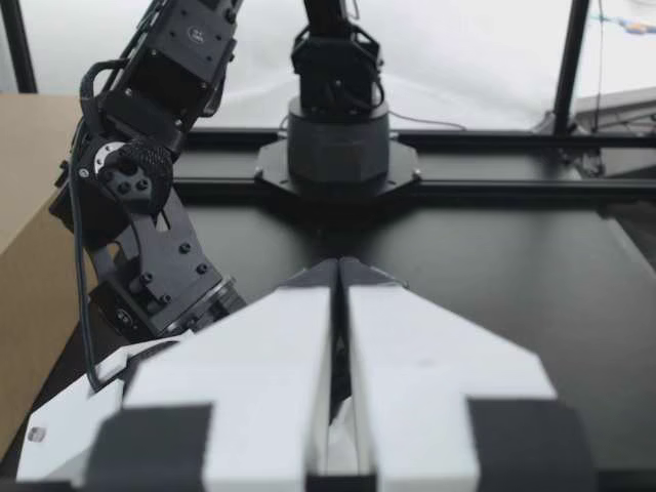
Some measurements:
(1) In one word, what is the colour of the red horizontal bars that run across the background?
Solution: Black
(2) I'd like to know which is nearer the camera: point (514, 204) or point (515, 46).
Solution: point (514, 204)
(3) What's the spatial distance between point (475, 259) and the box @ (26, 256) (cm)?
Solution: 40.7 cm
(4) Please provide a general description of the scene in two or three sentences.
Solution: The view looks out between the white and dark jaws of a gripper over a dark, flat surface. A jointed robotic arm with a hanging cable extends along the left side, next to a tan panel or box, and another dark mechanical unit stands on a base towards the back. Dark metal bars run across the background, with a bright, pale area behind them.
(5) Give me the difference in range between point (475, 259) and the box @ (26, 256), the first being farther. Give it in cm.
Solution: 19.5 cm
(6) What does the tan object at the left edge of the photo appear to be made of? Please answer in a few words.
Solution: Apparently cardboard
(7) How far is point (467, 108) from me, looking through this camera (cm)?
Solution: 102.7 cm
